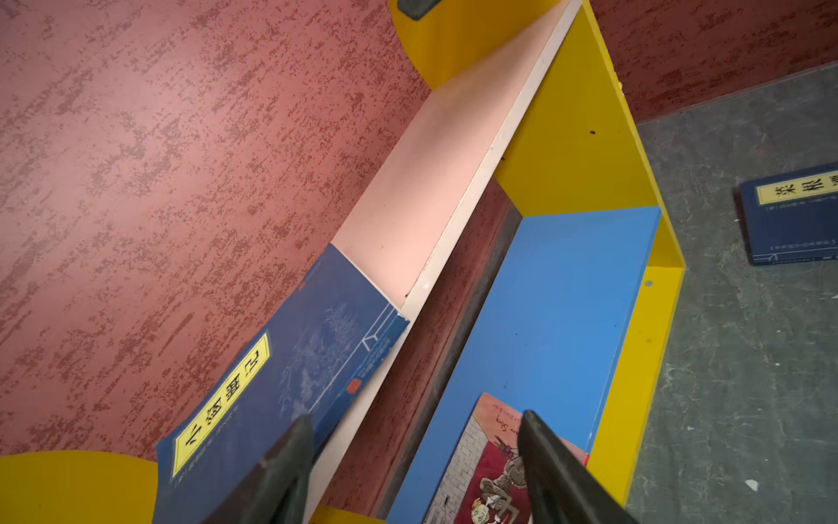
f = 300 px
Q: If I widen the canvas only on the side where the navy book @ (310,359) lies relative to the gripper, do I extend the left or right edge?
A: Left
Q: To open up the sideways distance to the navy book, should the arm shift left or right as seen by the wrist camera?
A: Right
